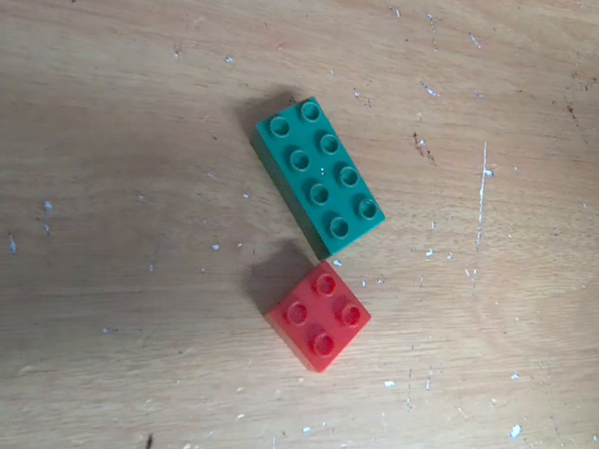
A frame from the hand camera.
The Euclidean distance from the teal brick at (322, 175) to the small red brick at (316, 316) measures 5.9 centimeters.
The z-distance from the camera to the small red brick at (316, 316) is 19.1 centimeters.
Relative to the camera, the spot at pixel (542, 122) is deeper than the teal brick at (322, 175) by 6.2 centimeters.
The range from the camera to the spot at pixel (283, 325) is 18.9 centimeters.
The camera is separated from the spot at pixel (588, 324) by 24.4 centimeters.
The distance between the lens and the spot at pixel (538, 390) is 22.7 centimeters.
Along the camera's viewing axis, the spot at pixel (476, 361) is 22.2 centimeters out.
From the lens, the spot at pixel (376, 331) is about 21.4 centimeters away.
